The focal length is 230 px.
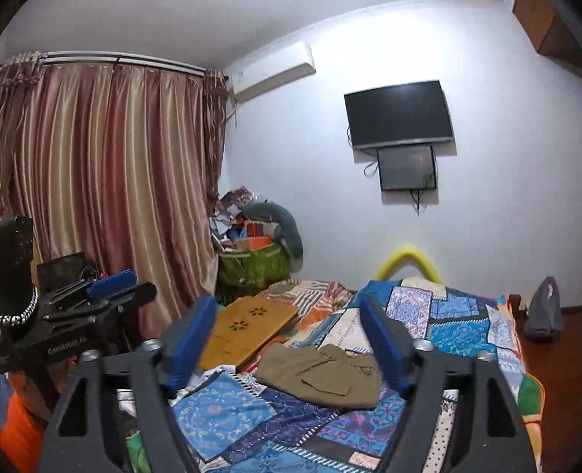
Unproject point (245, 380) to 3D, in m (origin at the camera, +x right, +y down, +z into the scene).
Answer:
(-0.110, 0.351, 0.488)

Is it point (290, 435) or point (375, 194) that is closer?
point (290, 435)

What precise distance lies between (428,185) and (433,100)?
1.972 feet

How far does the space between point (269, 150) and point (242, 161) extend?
0.352m

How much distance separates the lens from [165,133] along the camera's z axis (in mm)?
1668

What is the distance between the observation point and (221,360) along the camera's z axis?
714 mm

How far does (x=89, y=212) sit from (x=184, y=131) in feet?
3.651

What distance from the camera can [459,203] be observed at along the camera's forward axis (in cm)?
127.7

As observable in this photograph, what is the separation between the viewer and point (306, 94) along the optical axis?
1724 mm

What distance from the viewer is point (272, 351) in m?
0.638

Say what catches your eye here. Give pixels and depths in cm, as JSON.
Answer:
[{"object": "orange board", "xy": [246, 329], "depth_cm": 89.9}]

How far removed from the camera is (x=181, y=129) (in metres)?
1.801

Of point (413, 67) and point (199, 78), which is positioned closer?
point (413, 67)

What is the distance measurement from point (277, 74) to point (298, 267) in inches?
68.86

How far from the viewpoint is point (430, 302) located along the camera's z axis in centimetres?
75.5

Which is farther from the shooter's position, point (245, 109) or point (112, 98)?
point (245, 109)

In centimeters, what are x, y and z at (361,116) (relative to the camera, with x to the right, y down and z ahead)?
(50.7, -85.7, 146.2)

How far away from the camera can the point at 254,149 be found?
84.09 inches
